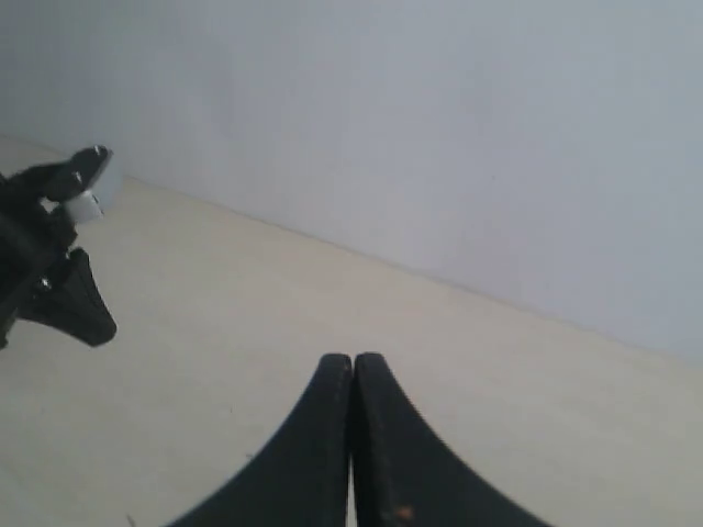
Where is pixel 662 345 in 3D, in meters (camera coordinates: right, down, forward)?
(0.378, 0.126, 0.661)

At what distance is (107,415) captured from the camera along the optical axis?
52.4 centimetres

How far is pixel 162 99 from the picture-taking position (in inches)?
35.58

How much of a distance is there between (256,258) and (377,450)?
73.6 cm

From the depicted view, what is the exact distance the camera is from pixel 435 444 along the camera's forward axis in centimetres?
8.2

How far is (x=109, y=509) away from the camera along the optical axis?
441mm

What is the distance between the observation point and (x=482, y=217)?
71.4cm

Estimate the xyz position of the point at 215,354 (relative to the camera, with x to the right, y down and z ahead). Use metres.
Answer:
(-0.151, 0.127, 0.610)

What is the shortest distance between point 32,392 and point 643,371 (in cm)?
66.4

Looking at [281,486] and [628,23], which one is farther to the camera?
[628,23]

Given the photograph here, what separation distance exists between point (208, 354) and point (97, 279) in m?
0.223

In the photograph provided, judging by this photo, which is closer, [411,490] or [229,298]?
[411,490]

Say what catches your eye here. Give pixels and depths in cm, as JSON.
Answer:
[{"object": "table", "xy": [221, 363], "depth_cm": 59.6}]

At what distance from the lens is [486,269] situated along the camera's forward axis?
0.744 metres

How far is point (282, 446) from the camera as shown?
79 millimetres

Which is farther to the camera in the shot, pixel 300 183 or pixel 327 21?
pixel 300 183

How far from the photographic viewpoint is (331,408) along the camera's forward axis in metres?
0.090

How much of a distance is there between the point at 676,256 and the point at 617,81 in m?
0.207
